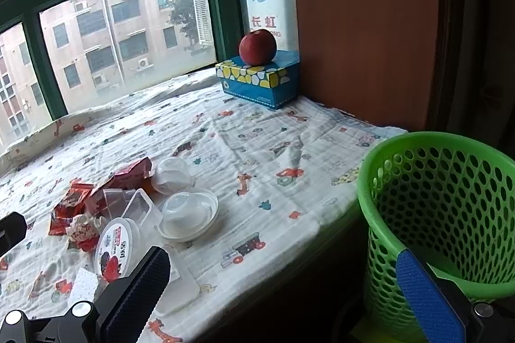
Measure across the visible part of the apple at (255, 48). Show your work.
True size ≈ 8.6 cm
Endpoints: (239, 53), (276, 42)
Size in the image = √((276 - 239)² + (53 - 42)²) = 39 px
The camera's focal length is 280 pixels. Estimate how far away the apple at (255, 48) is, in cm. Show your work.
Distance from the camera = focal length × true size / size in the image = 280 × 8.6 / 39 = 61.7 cm
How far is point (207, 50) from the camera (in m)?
0.92
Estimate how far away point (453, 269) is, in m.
0.42
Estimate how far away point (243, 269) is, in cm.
28.2
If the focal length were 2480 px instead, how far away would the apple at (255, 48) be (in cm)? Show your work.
Distance from the camera = focal length × true size / size in the image = 2480 × 8.6 / 39 = 546.9 cm
